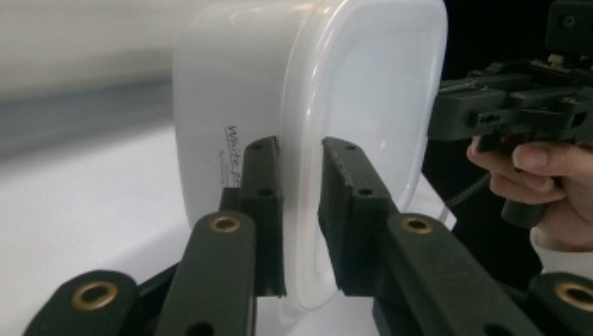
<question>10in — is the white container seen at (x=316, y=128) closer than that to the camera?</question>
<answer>yes</answer>
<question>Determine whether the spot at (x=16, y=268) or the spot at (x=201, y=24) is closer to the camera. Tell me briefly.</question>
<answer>The closer one is the spot at (x=201, y=24).</answer>
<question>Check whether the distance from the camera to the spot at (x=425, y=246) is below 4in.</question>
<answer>yes</answer>
